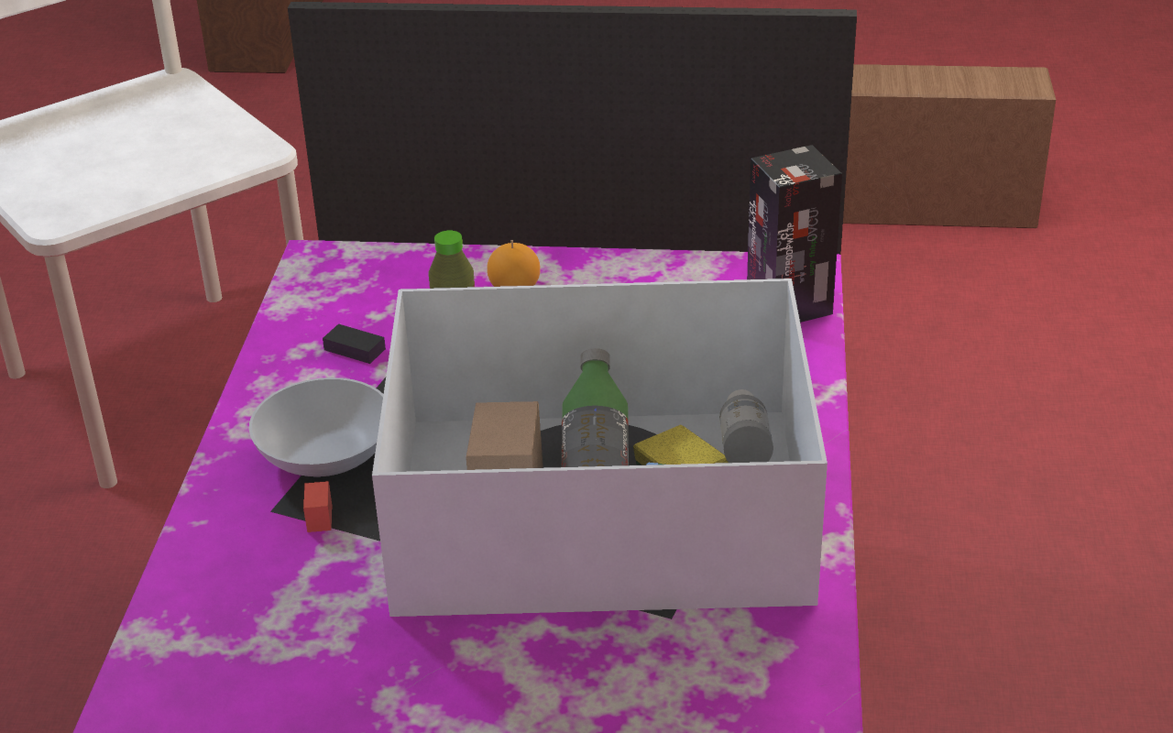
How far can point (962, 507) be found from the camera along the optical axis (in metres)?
2.691

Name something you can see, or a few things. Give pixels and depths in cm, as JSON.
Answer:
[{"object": "bowl", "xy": [318, 426], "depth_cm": 187.3}, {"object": "block", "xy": [354, 344], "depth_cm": 197.8}]

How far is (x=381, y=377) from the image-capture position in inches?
76.93

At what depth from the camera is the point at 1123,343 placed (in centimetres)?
303.4

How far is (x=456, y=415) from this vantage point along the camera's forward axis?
1875mm

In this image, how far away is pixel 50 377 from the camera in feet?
9.953

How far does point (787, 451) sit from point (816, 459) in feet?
0.775

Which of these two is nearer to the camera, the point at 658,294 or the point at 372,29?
the point at 658,294

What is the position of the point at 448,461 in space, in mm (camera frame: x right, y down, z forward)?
(-143, 99, 1823)

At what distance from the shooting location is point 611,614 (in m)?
1.636

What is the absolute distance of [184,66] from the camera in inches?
158.45

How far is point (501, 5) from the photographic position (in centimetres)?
218.4

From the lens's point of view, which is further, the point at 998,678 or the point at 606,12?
the point at 998,678

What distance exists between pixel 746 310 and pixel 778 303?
3.3 cm

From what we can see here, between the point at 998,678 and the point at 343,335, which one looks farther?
the point at 998,678

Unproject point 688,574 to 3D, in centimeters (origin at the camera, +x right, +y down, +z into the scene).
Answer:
(9.4, 19.2, 161.4)

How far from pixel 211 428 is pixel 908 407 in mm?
1381

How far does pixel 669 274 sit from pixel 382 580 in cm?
60.9
